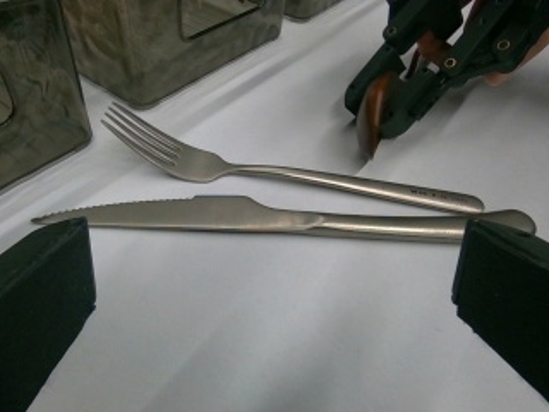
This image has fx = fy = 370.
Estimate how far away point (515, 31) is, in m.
0.169
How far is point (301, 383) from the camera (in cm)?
12.9
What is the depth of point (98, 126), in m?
0.211
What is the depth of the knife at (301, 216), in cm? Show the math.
Physical size ≈ 21.5 cm
Edge pixels: (82, 207), (534, 227)
Size in the image = √((534 − 82)² + (227 − 207)²) = 452 px
Depth = focal length × physical size / size in the image = 370 × 21.5 / 452 = 17.6 cm
